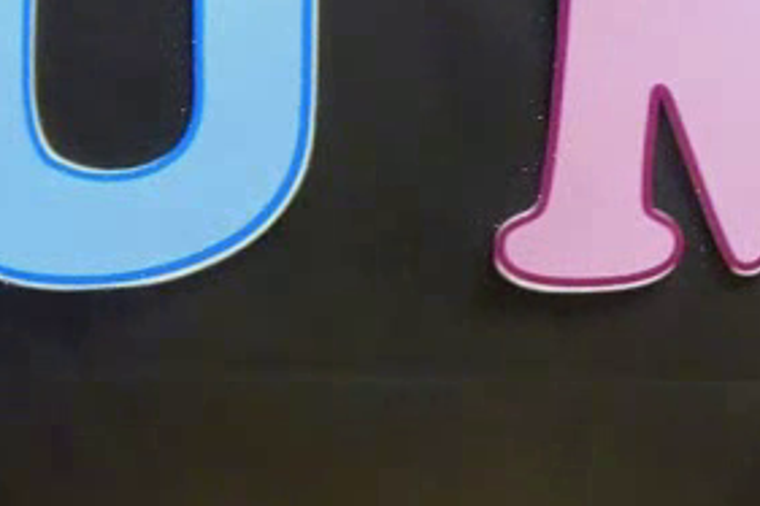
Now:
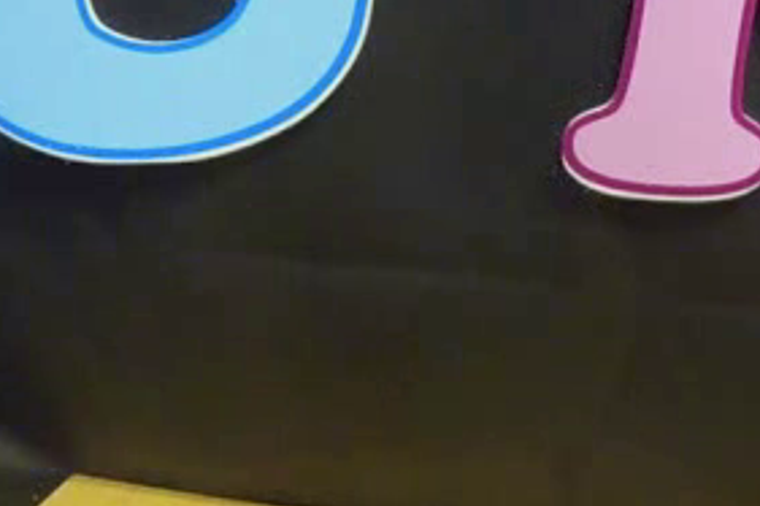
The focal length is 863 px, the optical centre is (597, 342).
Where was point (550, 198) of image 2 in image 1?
[484, 297]
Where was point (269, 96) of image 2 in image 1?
[219, 220]
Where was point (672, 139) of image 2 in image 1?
[591, 235]
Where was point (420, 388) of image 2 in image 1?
[374, 478]
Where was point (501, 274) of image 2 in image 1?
[443, 367]
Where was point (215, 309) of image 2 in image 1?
[174, 418]
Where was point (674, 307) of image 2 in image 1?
[602, 383]
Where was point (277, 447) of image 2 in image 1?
out of view
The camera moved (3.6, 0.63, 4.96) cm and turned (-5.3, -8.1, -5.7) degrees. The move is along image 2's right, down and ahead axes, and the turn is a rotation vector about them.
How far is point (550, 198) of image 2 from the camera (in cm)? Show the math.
In image 1: (484, 297)
Lens distortion: too large to triangulate
Depth ≈ 46.7 cm
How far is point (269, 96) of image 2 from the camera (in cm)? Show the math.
In image 1: (219, 220)
Lens distortion: too large to triangulate
Depth ≈ 42.0 cm
